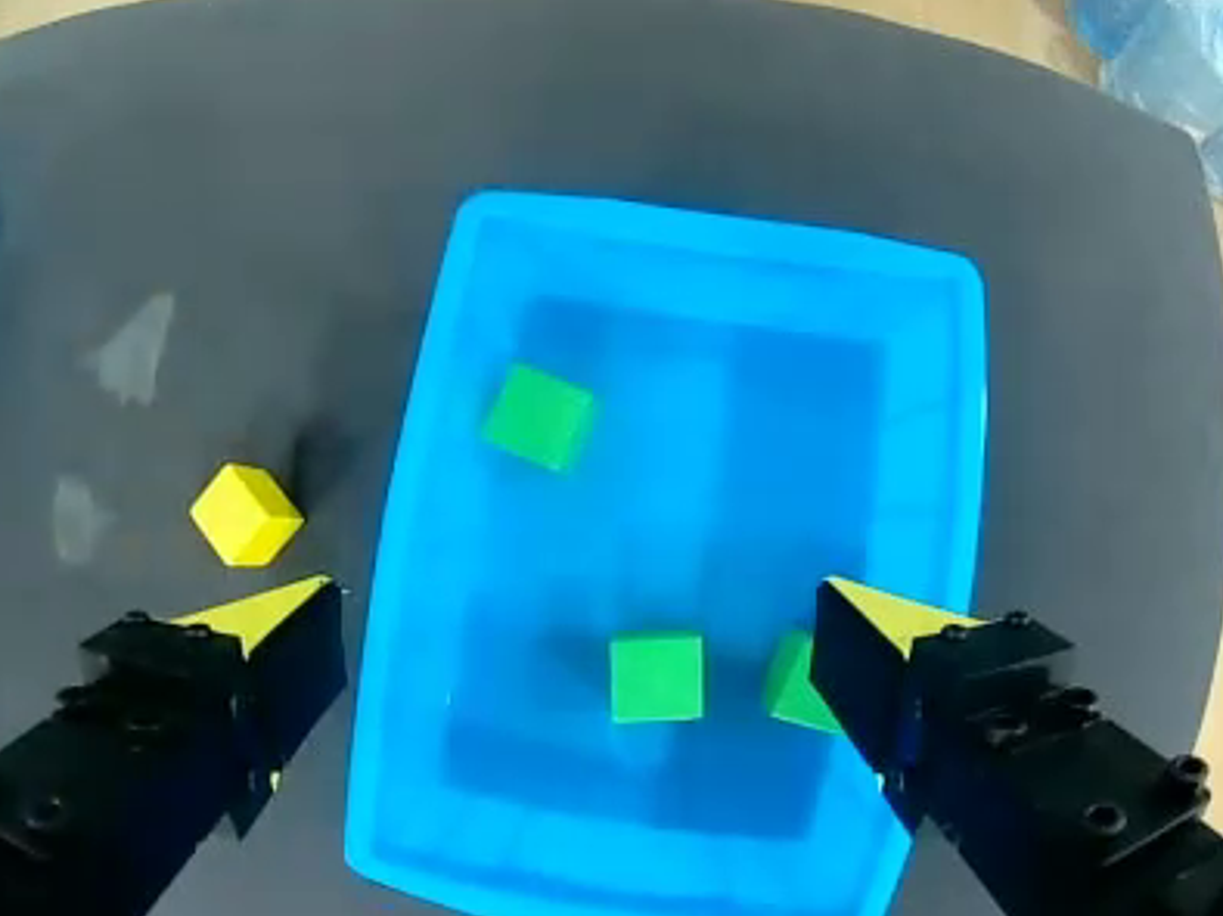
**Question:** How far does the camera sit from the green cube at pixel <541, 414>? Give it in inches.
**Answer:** Approximately 8.7 inches.

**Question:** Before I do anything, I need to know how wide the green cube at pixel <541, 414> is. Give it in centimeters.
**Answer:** About 3.3 centimeters, judging by the image.

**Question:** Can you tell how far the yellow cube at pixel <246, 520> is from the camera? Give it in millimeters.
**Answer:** Its depth is about 224 millimeters.

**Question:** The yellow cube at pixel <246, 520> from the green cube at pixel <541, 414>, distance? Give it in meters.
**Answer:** Estimated: 0.126 meters.

